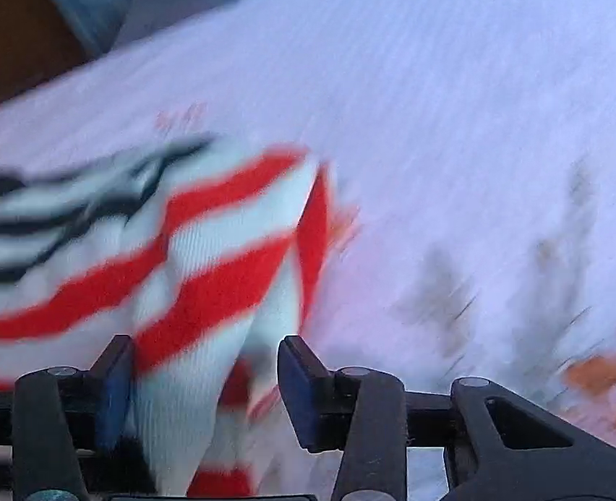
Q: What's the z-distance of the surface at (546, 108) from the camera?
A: Approximately 8.6 in.
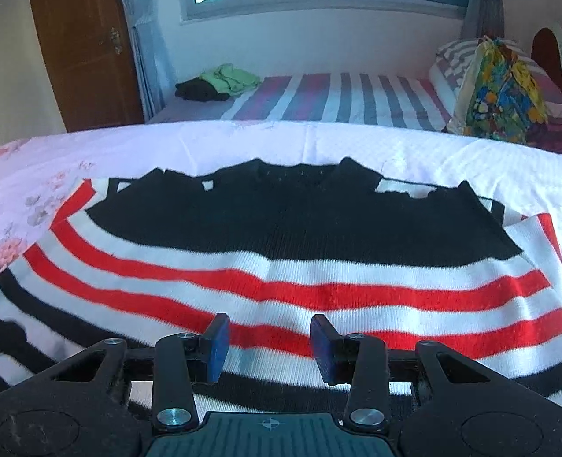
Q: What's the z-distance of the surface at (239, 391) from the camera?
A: Approximately 5.8 in.
